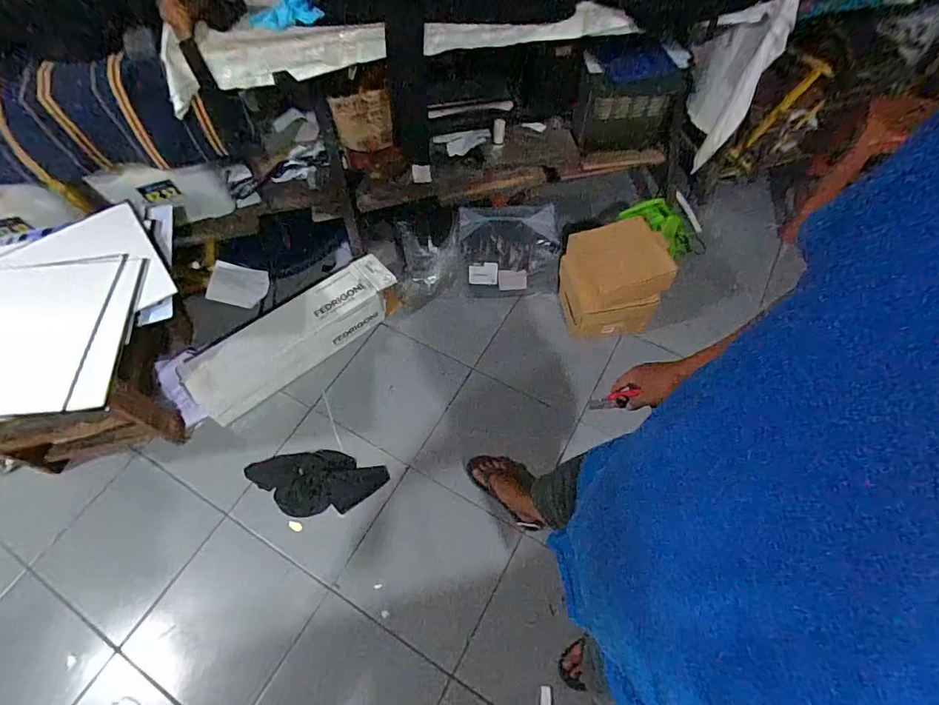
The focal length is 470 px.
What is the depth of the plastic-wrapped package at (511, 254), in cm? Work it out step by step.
Endpoints: (458, 246), (560, 246)
Physical size ≈ 37.9 cm
Apparent size = 560 - 458 = 102 px
Distance = focal length * physical size / apparent size = 470 * 37.9 / 102 = 174.6 cm
